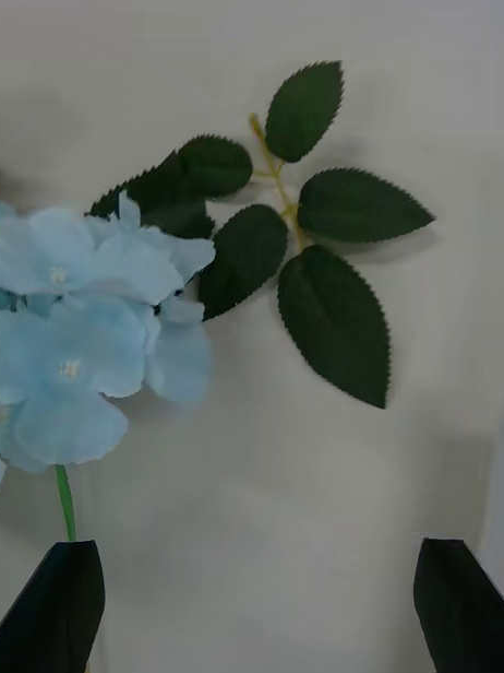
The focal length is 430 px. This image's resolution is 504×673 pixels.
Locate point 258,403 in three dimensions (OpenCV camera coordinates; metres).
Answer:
(0.003, 0.030, 0.194)

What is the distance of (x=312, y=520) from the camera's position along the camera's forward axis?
183mm

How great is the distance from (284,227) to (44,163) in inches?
5.43

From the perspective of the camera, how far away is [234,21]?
0.224 meters

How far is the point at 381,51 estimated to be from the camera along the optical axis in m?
0.209

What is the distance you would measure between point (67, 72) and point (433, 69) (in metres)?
0.193

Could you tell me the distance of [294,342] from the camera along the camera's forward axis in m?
0.195

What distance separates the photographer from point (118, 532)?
0.640 feet

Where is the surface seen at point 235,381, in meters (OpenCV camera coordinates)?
(-0.008, 0.021, 0.197)

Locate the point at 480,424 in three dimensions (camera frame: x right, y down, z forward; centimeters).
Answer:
(9.6, 3.7, 17.8)

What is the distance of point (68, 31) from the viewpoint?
0.241 meters

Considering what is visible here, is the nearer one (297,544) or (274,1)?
(297,544)

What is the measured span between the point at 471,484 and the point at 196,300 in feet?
0.471

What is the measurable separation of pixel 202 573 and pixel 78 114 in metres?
0.241

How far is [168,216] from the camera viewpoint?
20.8 centimetres

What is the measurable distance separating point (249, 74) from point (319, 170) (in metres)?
0.066

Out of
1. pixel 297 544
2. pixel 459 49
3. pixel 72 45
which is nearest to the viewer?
pixel 297 544

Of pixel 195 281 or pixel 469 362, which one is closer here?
pixel 469 362

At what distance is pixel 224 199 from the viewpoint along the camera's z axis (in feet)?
0.690

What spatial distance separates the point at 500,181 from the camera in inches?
7.54

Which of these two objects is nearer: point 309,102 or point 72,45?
point 309,102

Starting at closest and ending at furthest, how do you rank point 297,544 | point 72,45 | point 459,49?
1. point 297,544
2. point 459,49
3. point 72,45

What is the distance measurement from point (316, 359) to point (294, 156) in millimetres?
96
